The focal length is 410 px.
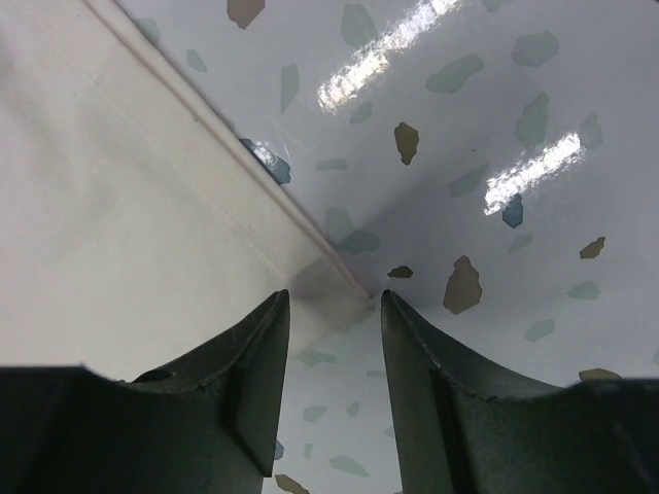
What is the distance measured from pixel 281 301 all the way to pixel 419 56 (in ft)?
0.28

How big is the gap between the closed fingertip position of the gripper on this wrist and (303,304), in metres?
0.02

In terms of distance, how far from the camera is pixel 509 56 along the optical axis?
0.372ft

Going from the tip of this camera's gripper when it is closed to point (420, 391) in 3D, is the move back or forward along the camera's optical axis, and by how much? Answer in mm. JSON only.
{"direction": "back", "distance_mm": 70}

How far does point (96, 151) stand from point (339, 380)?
0.433ft

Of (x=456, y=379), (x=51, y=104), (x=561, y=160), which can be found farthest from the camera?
(x=51, y=104)

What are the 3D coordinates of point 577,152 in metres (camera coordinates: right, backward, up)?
(0.071, -0.119, 0.030)

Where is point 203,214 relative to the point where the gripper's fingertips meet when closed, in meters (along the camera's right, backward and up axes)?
(-0.050, -0.004, 0.033)

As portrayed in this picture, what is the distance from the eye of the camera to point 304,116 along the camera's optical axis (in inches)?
5.18

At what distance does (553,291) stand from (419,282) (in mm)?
45

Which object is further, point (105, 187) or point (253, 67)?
point (105, 187)

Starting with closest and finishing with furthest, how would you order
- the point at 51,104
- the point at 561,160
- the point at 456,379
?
the point at 456,379 < the point at 561,160 < the point at 51,104

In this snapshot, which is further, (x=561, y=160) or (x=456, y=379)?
(x=561, y=160)

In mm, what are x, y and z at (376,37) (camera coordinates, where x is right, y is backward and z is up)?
(11, -118, 64)

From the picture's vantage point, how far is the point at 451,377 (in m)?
0.07

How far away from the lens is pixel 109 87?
14.2 centimetres

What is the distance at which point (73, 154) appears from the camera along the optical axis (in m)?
0.15

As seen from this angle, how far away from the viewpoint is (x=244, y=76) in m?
0.13

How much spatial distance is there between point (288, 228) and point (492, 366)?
0.294ft

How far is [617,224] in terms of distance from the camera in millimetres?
125

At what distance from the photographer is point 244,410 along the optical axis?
0.08m

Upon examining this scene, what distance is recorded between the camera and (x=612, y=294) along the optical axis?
13.3cm

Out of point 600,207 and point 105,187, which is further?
point 105,187

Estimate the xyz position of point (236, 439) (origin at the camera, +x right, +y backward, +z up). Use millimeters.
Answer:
(-19, -74, -34)

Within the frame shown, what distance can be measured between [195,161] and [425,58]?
0.281 ft

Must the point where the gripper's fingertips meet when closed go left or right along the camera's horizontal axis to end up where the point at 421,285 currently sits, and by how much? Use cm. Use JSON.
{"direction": "right", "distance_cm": 3.2}

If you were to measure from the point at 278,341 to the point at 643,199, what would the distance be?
11.7 cm
